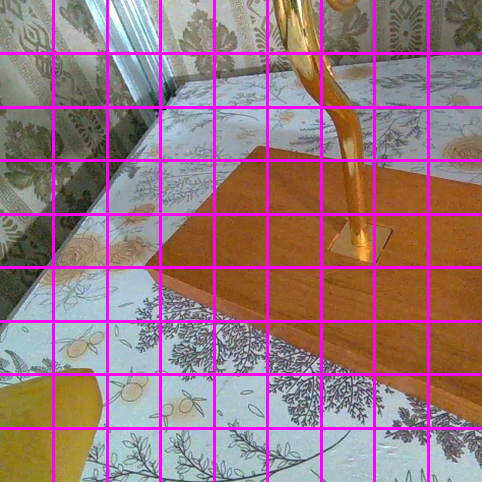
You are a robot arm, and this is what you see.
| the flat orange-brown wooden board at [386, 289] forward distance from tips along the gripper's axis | 85 mm |
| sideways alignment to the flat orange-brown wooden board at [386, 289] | 43 mm right |
